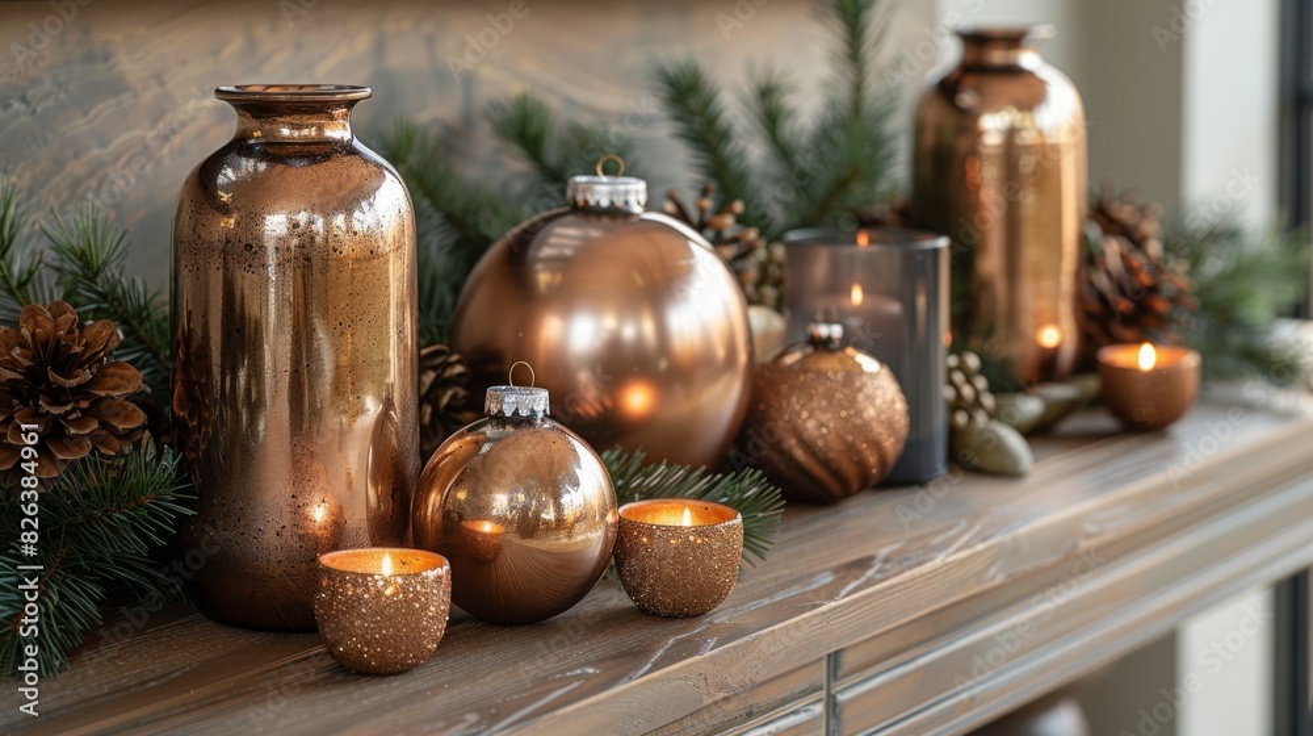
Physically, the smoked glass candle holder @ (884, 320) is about 13.1 centimeters in length.
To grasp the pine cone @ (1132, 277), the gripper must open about 6.0 centimeters.
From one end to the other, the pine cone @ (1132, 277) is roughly 8.7 centimeters.
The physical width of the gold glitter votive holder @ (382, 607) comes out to 5.2 centimeters.
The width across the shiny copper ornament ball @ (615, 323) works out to 13.3 centimeters.
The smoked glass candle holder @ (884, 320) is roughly 8.4 centimeters across.
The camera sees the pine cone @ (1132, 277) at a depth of 121.1 centimeters.
